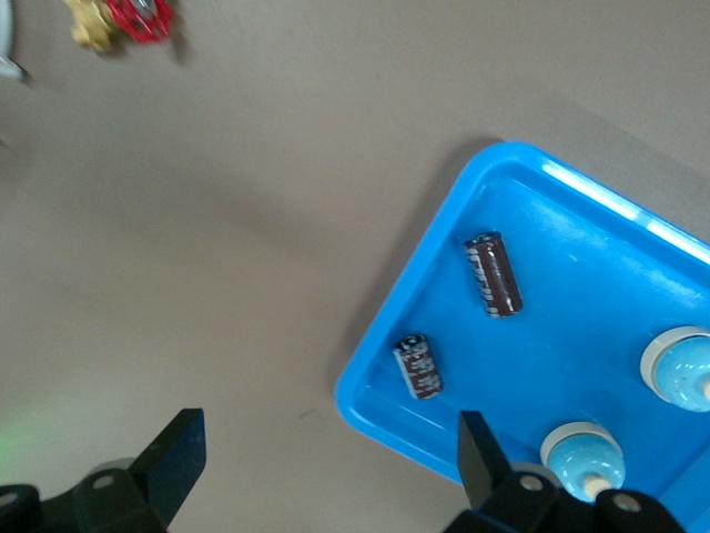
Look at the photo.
Do you think the blue tray at <577, 183> or pixel <467, 435> is closer to the camera?
Answer:
pixel <467, 435>
Guess how far pixel <344, 444> is from the lens.
Answer:
approx. 40.8cm
Give me the range from the camera to pixel <616, 250>.
Answer:
approx. 32.7cm
What's the camera depth reading for pixel <435, 79>?
Answer:
approx. 31.1cm
Depth estimate for pixel <261, 174>, please.
Answer:
approx. 34.5cm
